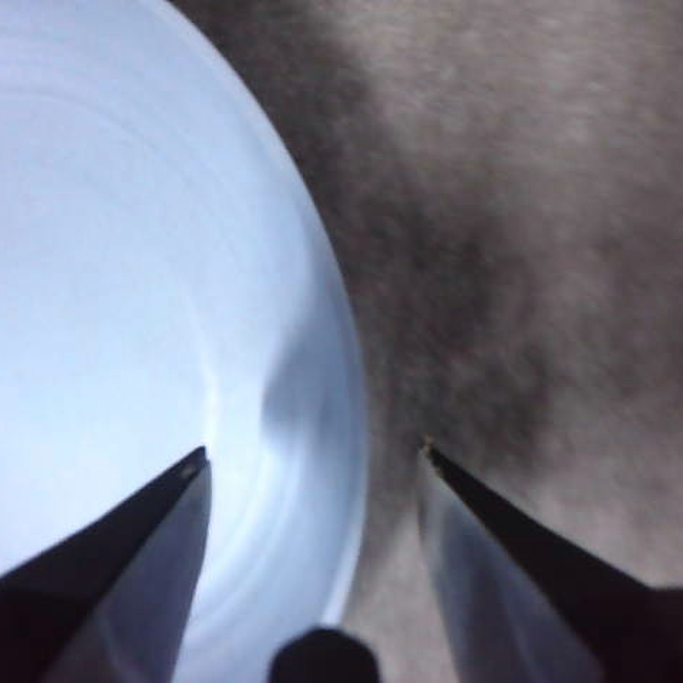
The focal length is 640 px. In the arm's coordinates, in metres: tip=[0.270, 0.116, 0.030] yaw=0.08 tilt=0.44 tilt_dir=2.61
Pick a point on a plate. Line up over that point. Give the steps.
Plate: pixel (98, 290)
Spot straight below the gripper: (347, 466)
Gap right in the image ≈ -0.058 m
Gap up in the image ≈ 0.037 m
Image right, in the arm's axes = (cos(yaw), sin(yaw)) = (cos(0.08), sin(0.08)) = (0.997, 0.080)
Image up, in the arm's axes = (-sin(yaw), cos(yaw)) = (-0.080, 0.997)
Move = gap right × image right + gap up × image up = -0.058 × (0.997, 0.080) + 0.037 × (-0.080, 0.997) = (-0.061, 0.032) m
Target = tip + move = (0.270, 0.116) + (-0.061, 0.032) = (0.209, 0.148) m
Length of the move = √((-0.061)² + 0.032²) = 0.069 m
Lined up before the move (within 0.02 m)? 0.069 ≥ 0.02, so no
